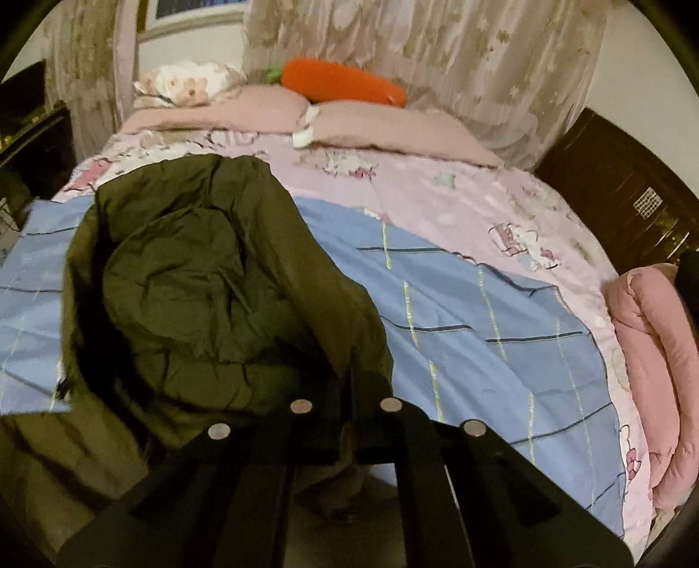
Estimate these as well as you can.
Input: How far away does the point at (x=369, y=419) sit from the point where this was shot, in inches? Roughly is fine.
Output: 3 inches.
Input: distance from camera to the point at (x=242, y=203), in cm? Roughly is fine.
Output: Around 19 centimetres.
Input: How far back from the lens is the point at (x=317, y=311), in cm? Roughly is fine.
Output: I'd estimate 12 centimetres.
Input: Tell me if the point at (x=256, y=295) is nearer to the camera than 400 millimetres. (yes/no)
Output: Yes
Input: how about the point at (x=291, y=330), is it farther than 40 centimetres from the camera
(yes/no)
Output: No
